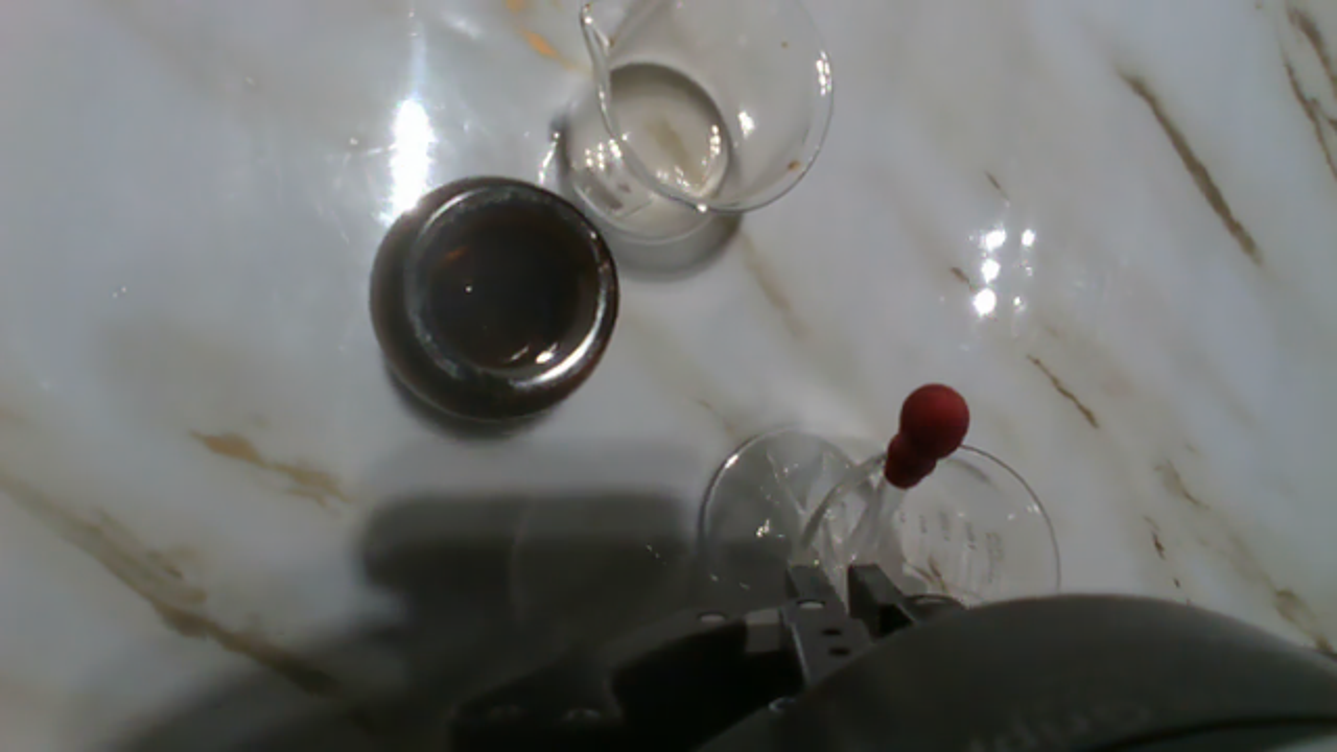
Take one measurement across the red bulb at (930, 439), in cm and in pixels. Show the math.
True size ≈ 1.2 cm
Edges: (899, 428), (956, 448)
Size in pixels = √((956 − 899)² + (448 − 428)²) = 60 px
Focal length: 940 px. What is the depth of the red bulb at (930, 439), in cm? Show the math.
Distance = focal length × true size / size in pixels = 940 × 1.2 / 60 = 18.8 cm
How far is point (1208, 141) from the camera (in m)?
0.349
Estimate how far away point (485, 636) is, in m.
0.288
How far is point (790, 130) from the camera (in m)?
0.304
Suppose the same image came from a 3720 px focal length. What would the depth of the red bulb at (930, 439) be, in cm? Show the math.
Distance = focal length × true size / size in pixels = 3720 × 1.2 / 60 = 74.4 cm
